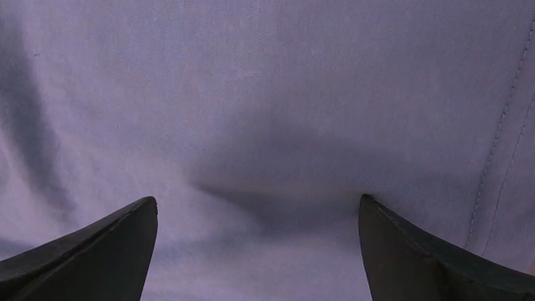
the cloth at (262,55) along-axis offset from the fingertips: 0.035m
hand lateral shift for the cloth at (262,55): 0.002m to the right
